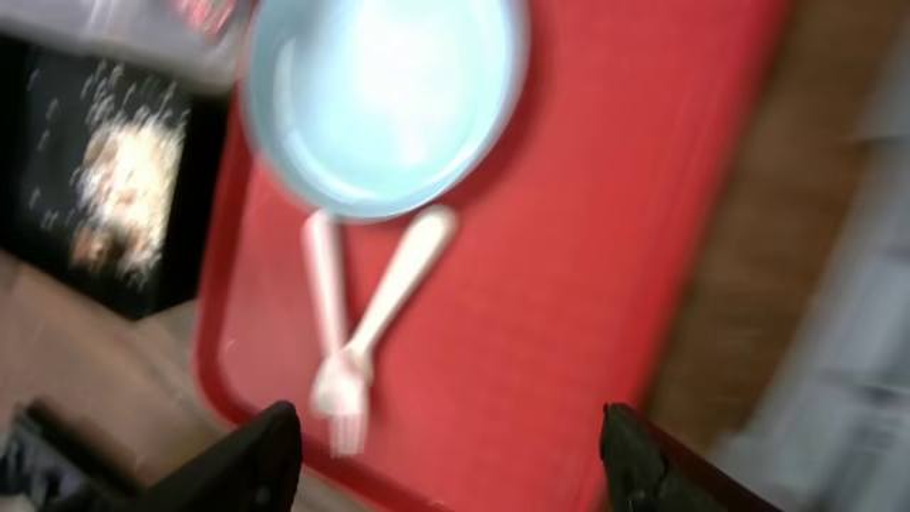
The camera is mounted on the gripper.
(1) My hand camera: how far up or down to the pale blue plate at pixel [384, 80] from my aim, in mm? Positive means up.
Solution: +51
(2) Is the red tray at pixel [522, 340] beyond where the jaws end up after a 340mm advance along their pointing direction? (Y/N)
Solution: N
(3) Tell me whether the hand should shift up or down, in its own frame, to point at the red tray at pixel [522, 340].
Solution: down
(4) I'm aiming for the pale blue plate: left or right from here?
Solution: left
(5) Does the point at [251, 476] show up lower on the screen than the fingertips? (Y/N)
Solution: Y
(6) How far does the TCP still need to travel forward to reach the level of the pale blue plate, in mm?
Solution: 237
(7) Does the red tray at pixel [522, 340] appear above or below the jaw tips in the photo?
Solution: above
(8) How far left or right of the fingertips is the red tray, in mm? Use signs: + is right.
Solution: +41
